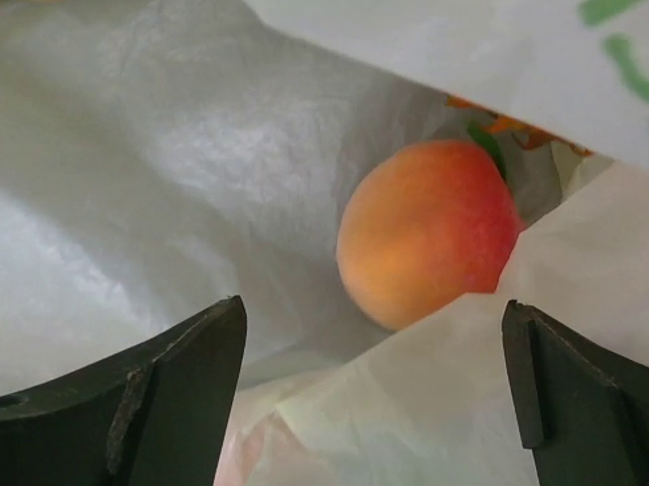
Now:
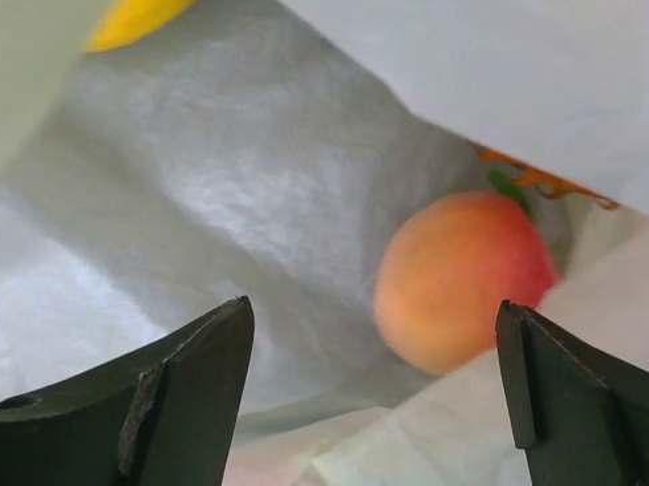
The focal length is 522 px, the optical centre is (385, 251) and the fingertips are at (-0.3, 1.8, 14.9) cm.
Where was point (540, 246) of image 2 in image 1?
[511, 199]
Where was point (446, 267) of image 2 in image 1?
[411, 222]
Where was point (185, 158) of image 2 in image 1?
[153, 113]
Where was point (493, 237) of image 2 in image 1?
[459, 191]
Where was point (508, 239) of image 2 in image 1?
[476, 194]
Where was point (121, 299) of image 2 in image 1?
[75, 254]
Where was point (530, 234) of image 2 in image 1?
[502, 187]
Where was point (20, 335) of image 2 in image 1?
out of view
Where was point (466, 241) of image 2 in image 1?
[430, 195]
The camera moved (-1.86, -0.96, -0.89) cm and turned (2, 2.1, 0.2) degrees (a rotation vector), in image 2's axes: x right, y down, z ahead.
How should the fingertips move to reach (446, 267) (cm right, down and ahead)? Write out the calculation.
In image 1: (411, 222)
Lens distortion: small
Corrected for the turn = (411, 222) rotated by (-2, -2.1, -0.2) degrees = (392, 240)
Disparity in x = 392 − 446 = -54 px
Pixels from centre = 392 − 385 = 7 px
Depth = (focal length × move right − pixels from centre × move ahead) ÷ disparity = (522 × (-1.86) − 7 × (-0.89)) ÷ (-54) = (-970.92 − (-6.23)) ÷ (-54) = -964.69 ÷ (-54) = 17.9 cm
Right of the camera = (x − centre x) × depth ÷ focal length = (446 − 385) × 17.9 ÷ 522 = 2.1 cm
Down from the camera = (y − centre y) × depth ÷ focal length = (267 − 251) × 17.9 ÷ 522 = 0.5 cm
Offset = (right, down, depth) − fingertips = (2.1, 0.5, 17.9) − (-0.3, 1.8, 14.9) = (2.4, -1.3, 3.0) cm
Would closing now pinch that exact spot? no
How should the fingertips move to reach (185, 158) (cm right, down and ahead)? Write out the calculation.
In image 1: (153, 113)
Lens distortion: small
Corrected for the turn = (153, 113) rotated by (-2, -2.1, -0.2) degrees = (131, 131)
Disparity in x = 131 − 185 = -54 px
Pixels from centre = 131 − 385 = -254 px
Depth = (focal length × move right − pixels from centre × move ahead) ÷ disparity = (522 × (-1.86) − (-254) × (-0.89)) ÷ (-54) = (-970.92 − 226.06) ÷ (-54) = -1196.98 ÷ (-54) = 22.2 cm
Right of the camera = (x − centre x) × depth ÷ focal length = (185 − 385) × 22.2 ÷ 522 = -8.5 cm
Down from the camera = (y − centre y) × depth ÷ focal length = (158 − 251) × 22.2 ÷ 522 = -4.0 cm
Offset = (right, down, depth) − fingertips = (-8.5, -4.0, 22.2) − (-0.3, 1.8, 14.9) = (-8.2, -5.8, 7.3) cm
Would closing now pinch that exact spot? no
